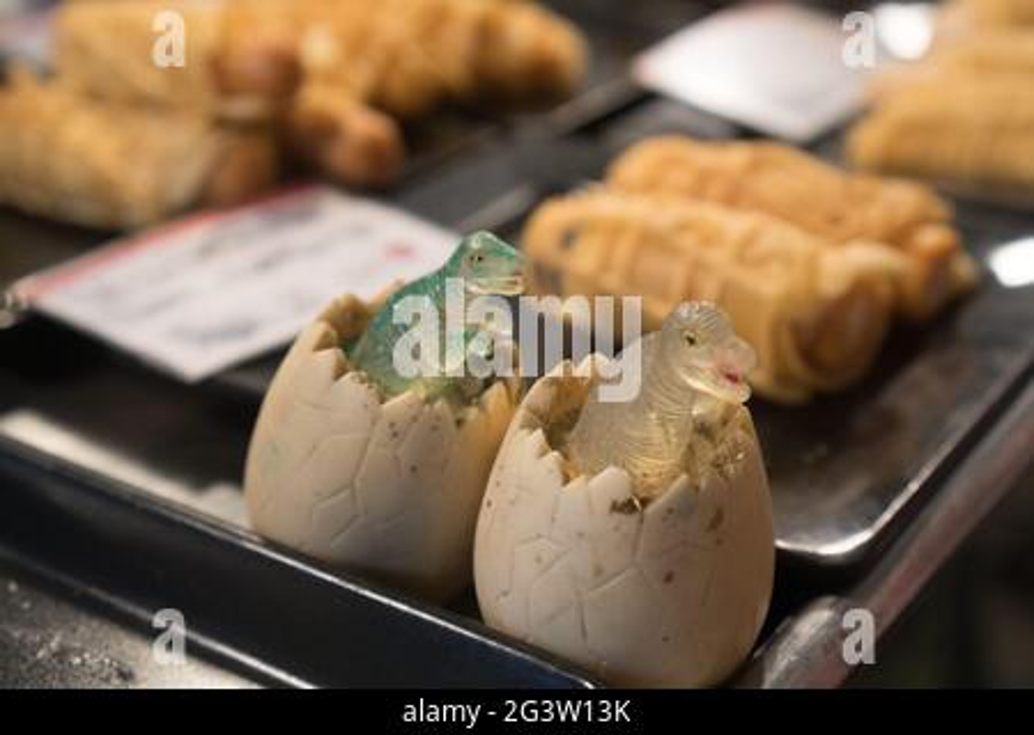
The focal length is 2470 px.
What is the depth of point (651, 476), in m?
0.521
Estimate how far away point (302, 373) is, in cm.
55.5
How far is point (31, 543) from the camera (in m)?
0.600
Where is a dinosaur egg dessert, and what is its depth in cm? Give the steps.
Pixel: (635, 515)
Opposite edges: (603, 676), (685, 304)
Size in pixels = √((685 - 603)² + (676 - 304)²) = 381 px
Real size ≈ 8.1 cm
Depth = focal length · real size / size in pixels = 2470 · 8.1 / 381 = 52.5 cm
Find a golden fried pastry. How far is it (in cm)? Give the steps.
Pixel: (727, 272)
Opposite edges: (529, 221), (883, 327)
Size in pixels = √((883 - 529)² + (327 - 221)²) = 370 px
Real size ≈ 10.4 cm
Depth = focal length · real size / size in pixels = 2470 · 10.4 / 370 = 69.4 cm
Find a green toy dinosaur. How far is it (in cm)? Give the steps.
Pixel: (476, 281)
Opposite edges: (377, 384), (508, 244)
Size in pixels = √((508 - 377)² + (384 - 244)²) = 192 px
Real size ≈ 4.2 cm
Depth = focal length · real size / size in pixels = 2470 · 4.2 / 192 = 54.0 cm
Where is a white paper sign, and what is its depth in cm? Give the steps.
Pixel: (237, 279)
Opposite edges: (40, 311), (449, 233)
Size in pixels = √((449 - 40)² + (311 - 233)²) = 416 px
Real size ≈ 12.5 cm
Depth = focal length · real size / size in pixels = 2470 · 12.5 / 416 = 74.2 cm
